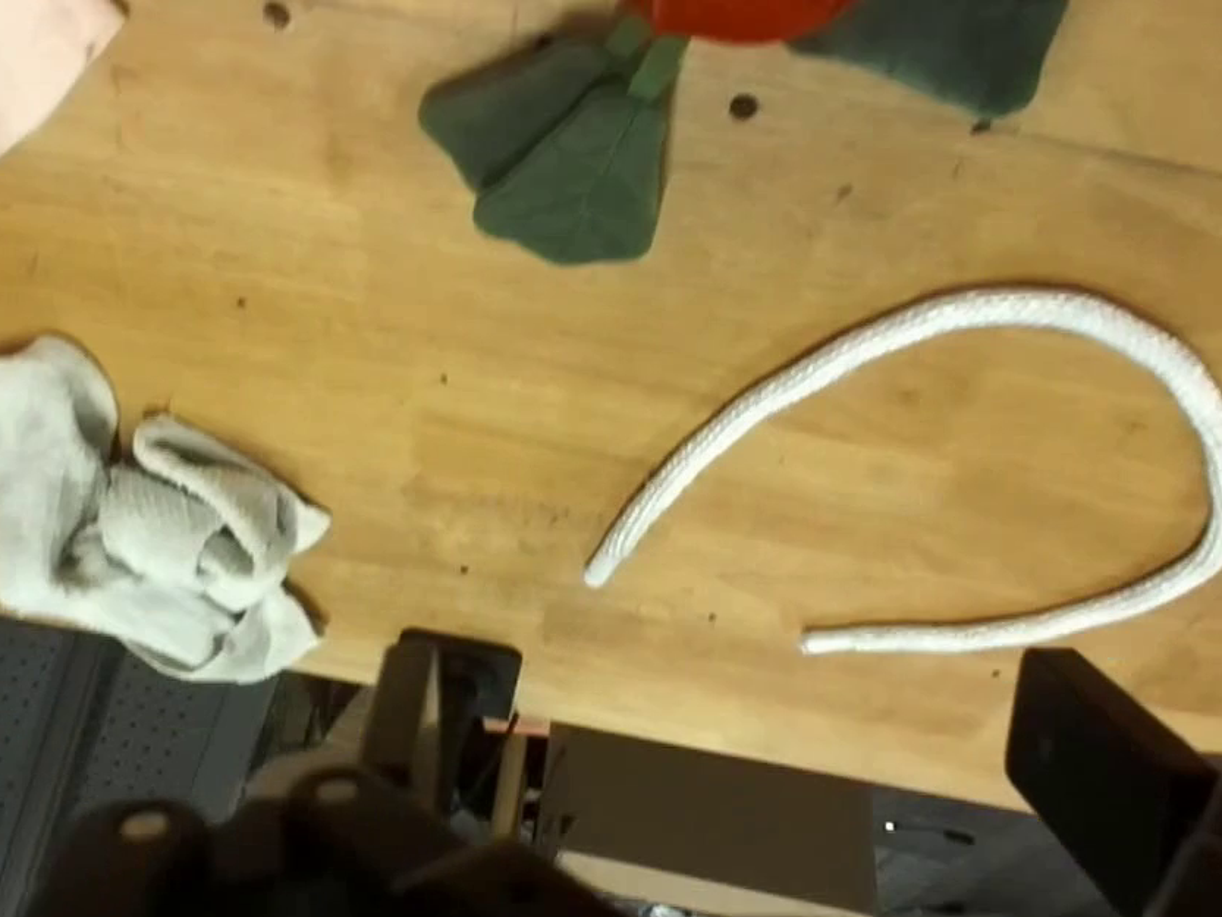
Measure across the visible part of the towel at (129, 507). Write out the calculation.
True span ≈ 12.4 cm
Edge pixels: (57, 619), (184, 424)
Span in pixels = √((184 - 57)² + (619 - 424)²) = 233 px
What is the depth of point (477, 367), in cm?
47.4
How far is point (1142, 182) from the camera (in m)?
0.361
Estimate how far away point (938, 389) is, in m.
0.444
